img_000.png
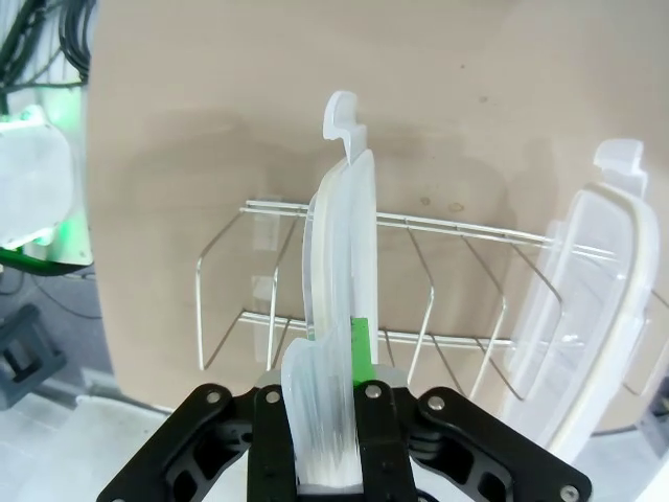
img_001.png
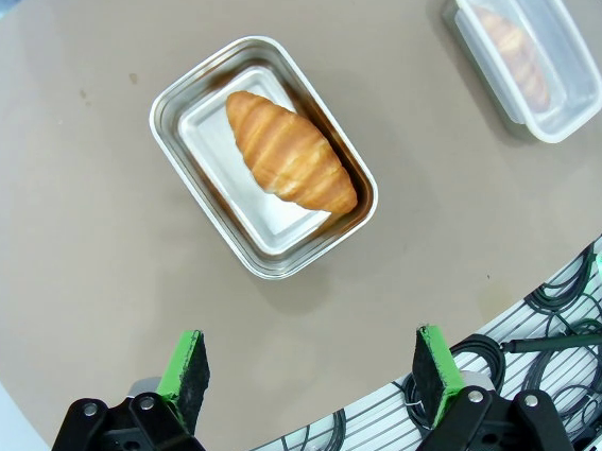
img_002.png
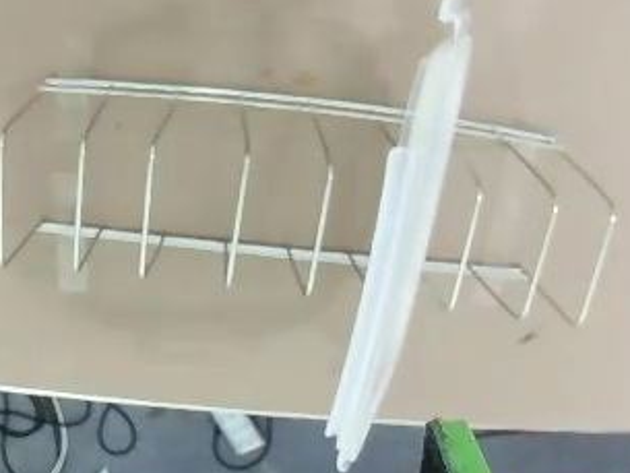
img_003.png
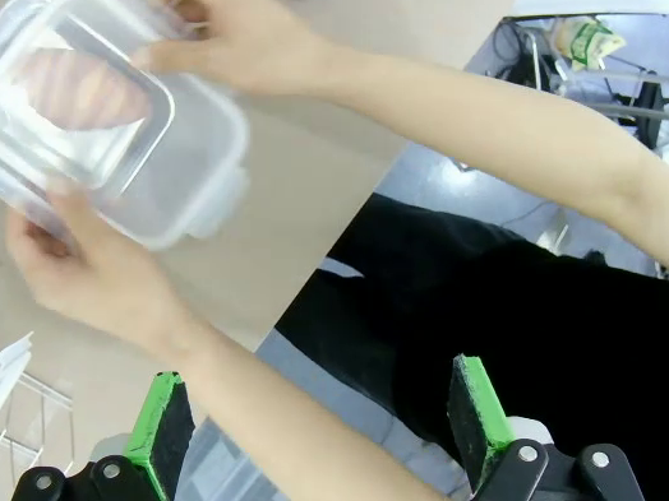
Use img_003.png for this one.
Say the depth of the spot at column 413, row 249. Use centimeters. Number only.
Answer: 69.8
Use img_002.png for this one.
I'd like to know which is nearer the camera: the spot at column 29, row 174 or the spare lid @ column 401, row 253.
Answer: spare lid @ column 401, row 253
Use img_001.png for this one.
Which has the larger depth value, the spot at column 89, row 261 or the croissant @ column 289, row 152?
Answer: spot at column 89, row 261
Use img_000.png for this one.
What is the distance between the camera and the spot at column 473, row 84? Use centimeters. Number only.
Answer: 22.5
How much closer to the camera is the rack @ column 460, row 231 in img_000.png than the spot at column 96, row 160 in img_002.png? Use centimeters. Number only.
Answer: 15.9
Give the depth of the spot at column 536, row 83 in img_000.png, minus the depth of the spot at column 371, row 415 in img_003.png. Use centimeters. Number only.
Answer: -178.8
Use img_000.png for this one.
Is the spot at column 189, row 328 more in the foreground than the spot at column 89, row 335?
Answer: yes
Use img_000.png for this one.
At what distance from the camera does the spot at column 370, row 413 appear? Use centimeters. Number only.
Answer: 9.5
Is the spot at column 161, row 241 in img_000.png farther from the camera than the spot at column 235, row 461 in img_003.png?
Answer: no
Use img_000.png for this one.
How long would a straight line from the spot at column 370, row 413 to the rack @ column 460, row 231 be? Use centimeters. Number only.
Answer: 19.2
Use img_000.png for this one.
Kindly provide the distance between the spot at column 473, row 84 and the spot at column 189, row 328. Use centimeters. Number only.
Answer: 28.4
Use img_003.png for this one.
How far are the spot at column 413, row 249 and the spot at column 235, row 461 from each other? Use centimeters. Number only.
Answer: 120.6
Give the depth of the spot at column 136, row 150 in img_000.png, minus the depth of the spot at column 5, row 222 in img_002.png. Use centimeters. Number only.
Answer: -17.6
